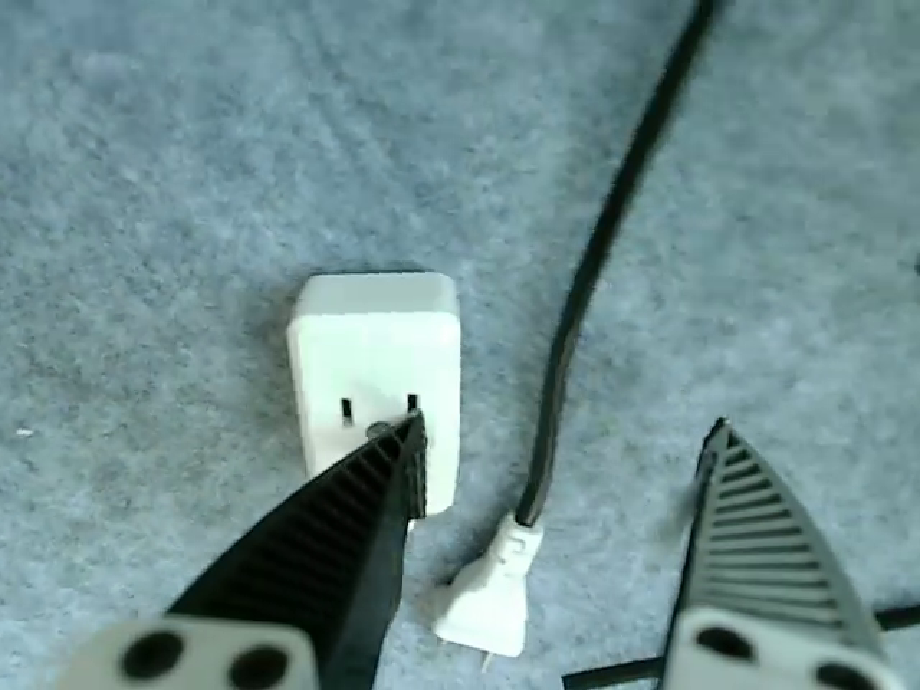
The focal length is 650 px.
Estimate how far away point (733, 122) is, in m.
0.11
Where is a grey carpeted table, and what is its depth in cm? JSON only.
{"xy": [144, 145], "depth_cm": 11.7}
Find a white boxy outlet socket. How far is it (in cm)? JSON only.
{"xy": [375, 354], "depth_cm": 12.0}
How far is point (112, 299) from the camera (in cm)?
13.4
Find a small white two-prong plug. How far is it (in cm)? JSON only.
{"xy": [482, 603], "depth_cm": 15.5}
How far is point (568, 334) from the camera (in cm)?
12.4
